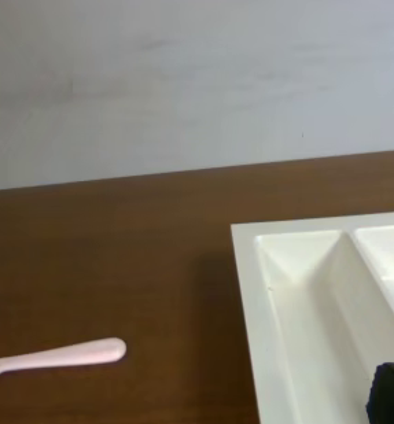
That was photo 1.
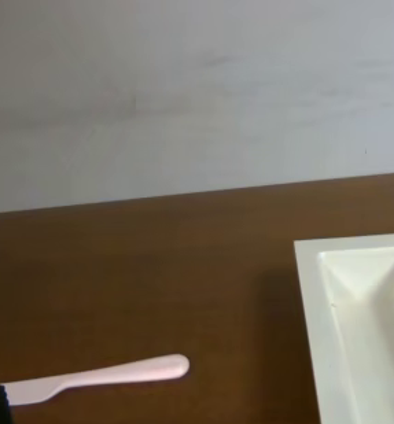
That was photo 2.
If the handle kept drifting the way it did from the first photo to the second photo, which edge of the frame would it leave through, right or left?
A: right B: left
A

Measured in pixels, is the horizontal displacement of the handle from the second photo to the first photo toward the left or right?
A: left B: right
A

